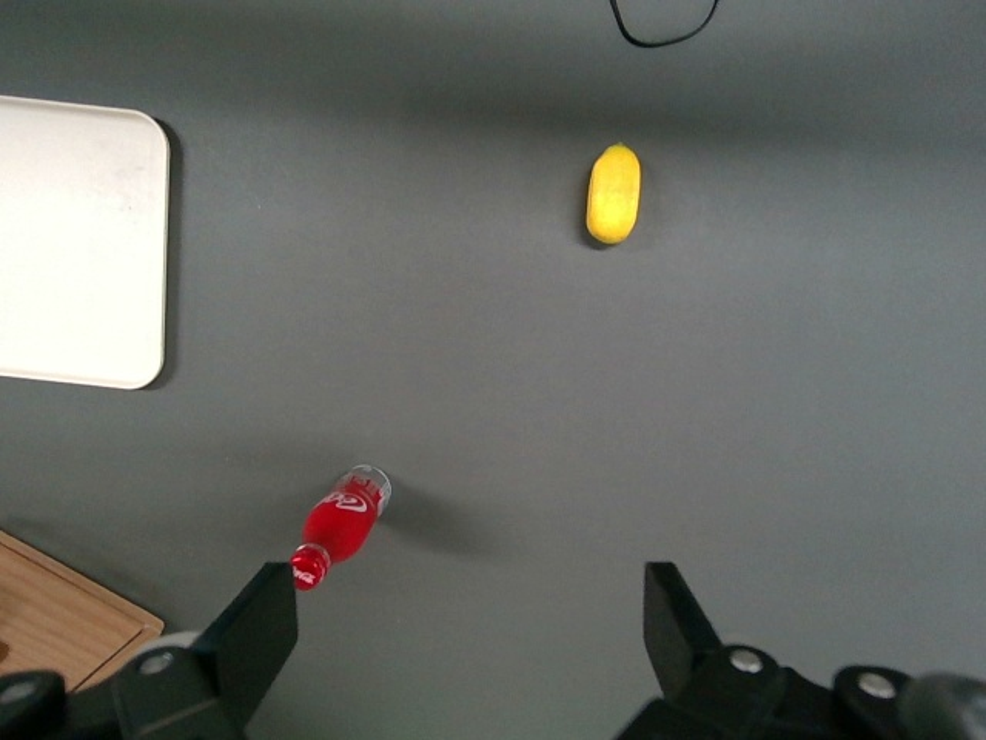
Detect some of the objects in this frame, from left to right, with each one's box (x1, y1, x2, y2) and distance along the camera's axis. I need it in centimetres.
- white tray: [0, 96, 169, 388], 57.7 cm
- red soda bottle: [291, 464, 391, 590], 49.1 cm

